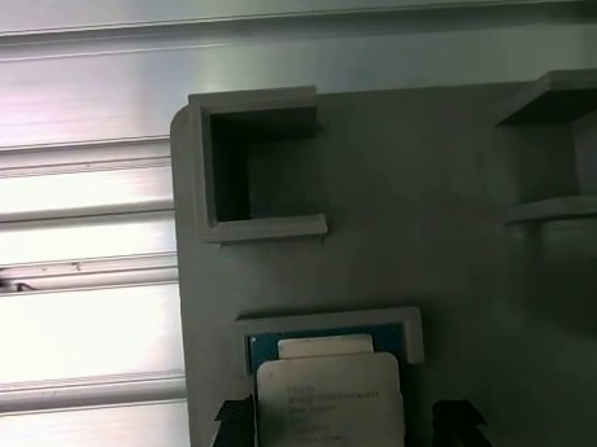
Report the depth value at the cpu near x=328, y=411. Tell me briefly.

15.2 centimeters.

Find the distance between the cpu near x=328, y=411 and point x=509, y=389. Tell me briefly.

Roughly 6.2 centimeters.

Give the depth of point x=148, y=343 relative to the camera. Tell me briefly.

Roughly 17.4 centimeters from the viewpoint.

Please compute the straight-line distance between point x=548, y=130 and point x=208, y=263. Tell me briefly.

12.1 centimeters or so.

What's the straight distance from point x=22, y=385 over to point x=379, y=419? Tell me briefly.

Looks like 11.9 centimeters.

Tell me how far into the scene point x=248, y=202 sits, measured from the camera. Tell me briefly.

The camera is 16.7 centimeters from point x=248, y=202.

